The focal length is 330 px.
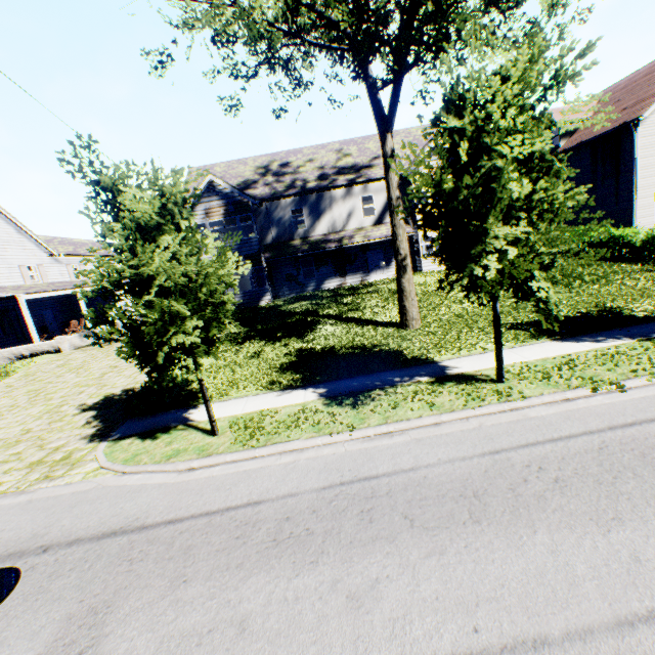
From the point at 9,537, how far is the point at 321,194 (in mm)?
22119

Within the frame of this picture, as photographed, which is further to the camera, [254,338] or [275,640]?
[254,338]

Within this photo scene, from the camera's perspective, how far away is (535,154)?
6.61 metres

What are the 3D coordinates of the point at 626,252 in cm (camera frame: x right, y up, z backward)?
(1580, 397, -1728)

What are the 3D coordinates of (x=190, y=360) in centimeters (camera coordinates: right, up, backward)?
(-560, -136, -1343)

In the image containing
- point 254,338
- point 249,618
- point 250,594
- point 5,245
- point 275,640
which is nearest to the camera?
point 275,640

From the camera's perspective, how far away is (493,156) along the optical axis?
597 cm

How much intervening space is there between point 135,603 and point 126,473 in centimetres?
361

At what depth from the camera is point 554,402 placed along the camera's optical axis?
690cm

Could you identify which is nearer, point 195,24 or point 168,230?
point 168,230

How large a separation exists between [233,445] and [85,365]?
13700mm

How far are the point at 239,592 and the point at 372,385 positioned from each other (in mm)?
5915

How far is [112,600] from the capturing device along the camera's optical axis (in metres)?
4.22

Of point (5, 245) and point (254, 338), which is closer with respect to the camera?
point (254, 338)

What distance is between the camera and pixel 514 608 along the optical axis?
3322 millimetres

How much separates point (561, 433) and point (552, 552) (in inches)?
106

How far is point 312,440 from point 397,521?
266 cm

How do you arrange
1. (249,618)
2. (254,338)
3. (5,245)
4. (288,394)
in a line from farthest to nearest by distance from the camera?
(5,245) → (254,338) → (288,394) → (249,618)

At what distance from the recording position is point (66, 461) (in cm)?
814

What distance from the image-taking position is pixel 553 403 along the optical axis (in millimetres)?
6867

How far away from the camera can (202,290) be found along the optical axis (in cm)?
649

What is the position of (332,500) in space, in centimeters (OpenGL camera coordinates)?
(7, -278, -525)

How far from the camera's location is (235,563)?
175 inches
